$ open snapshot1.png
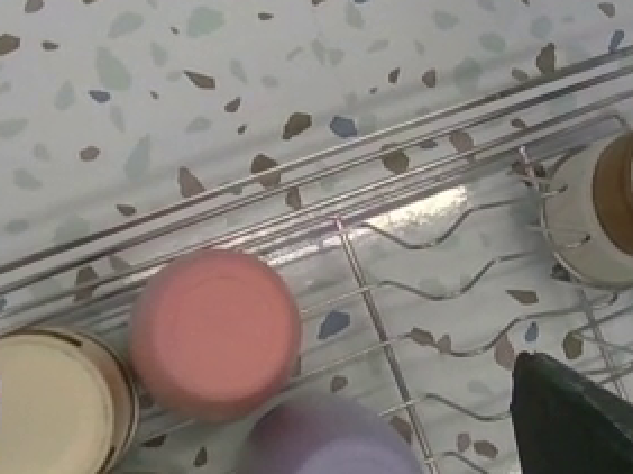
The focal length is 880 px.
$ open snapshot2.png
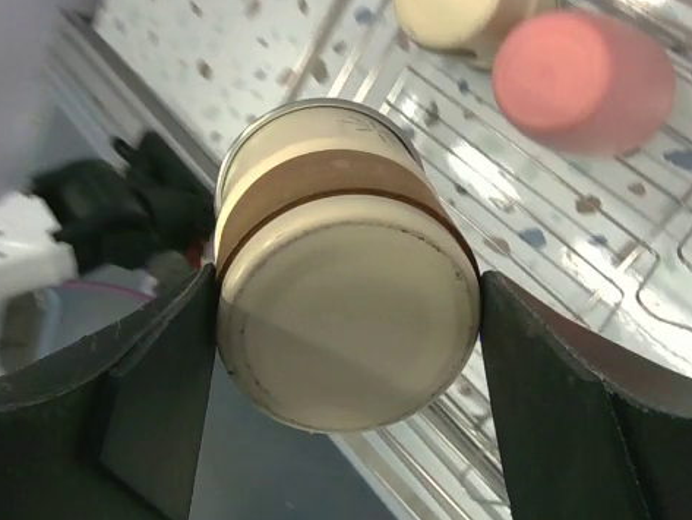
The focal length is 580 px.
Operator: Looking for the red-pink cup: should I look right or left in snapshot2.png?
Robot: Right
